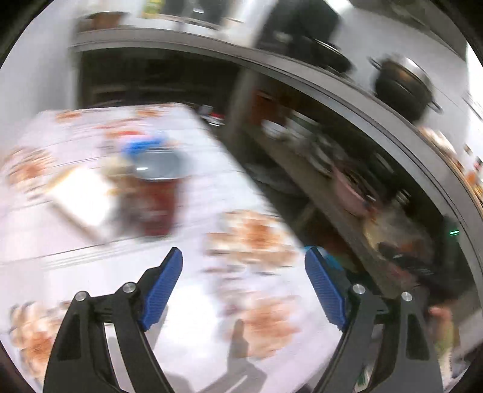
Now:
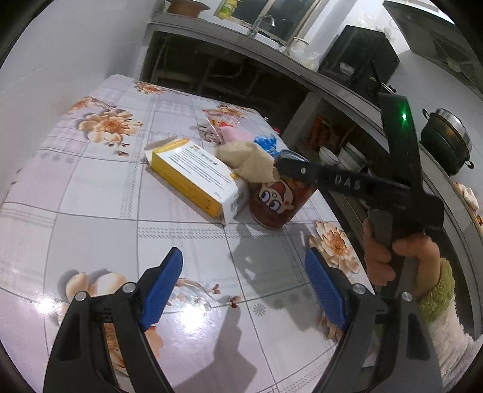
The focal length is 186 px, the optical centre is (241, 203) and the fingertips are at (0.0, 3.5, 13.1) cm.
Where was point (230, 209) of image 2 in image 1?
[107, 229]
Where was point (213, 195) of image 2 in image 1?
[85, 220]
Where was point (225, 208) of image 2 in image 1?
[101, 229]
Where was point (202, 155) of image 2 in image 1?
[86, 178]
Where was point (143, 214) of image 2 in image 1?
[43, 250]
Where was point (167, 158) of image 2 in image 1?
[56, 192]
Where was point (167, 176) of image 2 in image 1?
[60, 209]
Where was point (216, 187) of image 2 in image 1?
[92, 209]
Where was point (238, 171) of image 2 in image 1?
[119, 185]
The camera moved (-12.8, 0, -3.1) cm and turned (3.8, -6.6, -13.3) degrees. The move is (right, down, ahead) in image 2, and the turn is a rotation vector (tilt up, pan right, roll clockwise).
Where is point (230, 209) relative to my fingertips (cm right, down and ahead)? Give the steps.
Same point in image 1: (107, 229)
Lens distortion: too large to triangulate
Estimated depth ≈ 22.0 cm
Right of the camera = (x - centre x) * depth / focal length = (230 - 241) * 22.0 / 186 = -1.3 cm
Down from the camera = (y - centre y) * depth / focal length = (209 - 203) * 22.0 / 186 = 0.7 cm
Offset = (right, down, depth) - fingertips = (-1.3, 0.7, 22.0) - (0.0, 3.5, 13.1) = (-1.3, -2.8, 8.9) cm
Between the fingers? no
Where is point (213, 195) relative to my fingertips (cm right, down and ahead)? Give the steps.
Same point in image 1: (85, 220)
Lens distortion: too large to triangulate
Estimated depth ≈ 20.4 cm
Right of the camera = (x - centre x) * depth / focal length = (213 - 241) * 20.4 / 186 = -3.1 cm
Down from the camera = (y - centre y) * depth / focal length = (195 - 203) * 20.4 / 186 = -0.9 cm
Offset = (right, down, depth) - fingertips = (-3.1, -0.9, 20.4) - (0.0, 3.5, 13.1) = (-3.1, -4.4, 7.3) cm
Between the fingers? no
